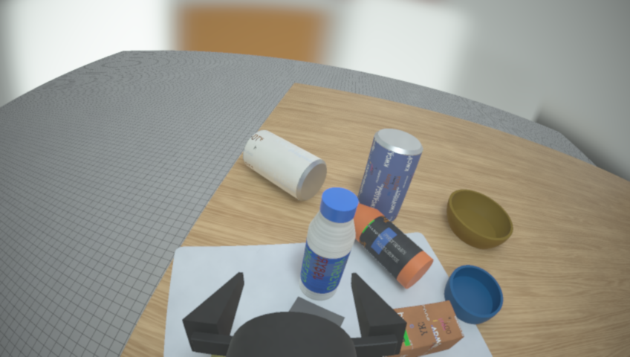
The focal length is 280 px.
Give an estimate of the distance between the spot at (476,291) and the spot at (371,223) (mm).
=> 168 millimeters
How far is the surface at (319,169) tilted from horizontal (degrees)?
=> 90°
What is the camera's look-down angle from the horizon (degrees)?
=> 35°
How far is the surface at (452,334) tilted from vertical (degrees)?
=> 89°
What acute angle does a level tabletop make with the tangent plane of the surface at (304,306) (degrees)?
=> 0°
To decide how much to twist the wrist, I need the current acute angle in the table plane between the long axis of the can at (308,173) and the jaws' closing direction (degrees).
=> 40°
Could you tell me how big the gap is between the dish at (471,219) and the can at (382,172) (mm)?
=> 77 millimeters
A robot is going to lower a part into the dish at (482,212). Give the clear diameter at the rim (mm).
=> 112 millimeters
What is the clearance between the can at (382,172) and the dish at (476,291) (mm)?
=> 117 millimeters
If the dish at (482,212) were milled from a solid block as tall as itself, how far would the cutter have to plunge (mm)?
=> 31 millimeters
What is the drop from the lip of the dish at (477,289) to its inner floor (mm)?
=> 17 millimeters
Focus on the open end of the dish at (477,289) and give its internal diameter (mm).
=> 71 millimeters
